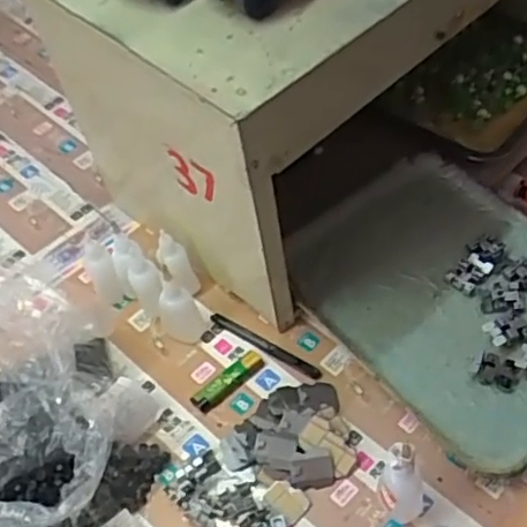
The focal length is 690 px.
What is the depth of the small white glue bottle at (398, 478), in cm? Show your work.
Edge pixels: (392, 445), (412, 522)
Actual span parallel to the image plane: about 6.6 cm
Span in the image = sqrt((412 - 392)^2 + (522 - 445)^2) = 80 px
Depth = focal length * actual span / span in the image = 690 * 6.6 / 80 = 56.9 cm
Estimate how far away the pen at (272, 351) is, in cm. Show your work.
Edge pixels: (210, 317), (322, 377)
Actual span parallel to the image plane: about 13.1 cm
Span in the image = sqrt((322 - 210)^2 + (377 - 317)^2) = 127 px
Depth = focal length * actual span / span in the image = 690 * 13.1 / 127 = 71.2 cm
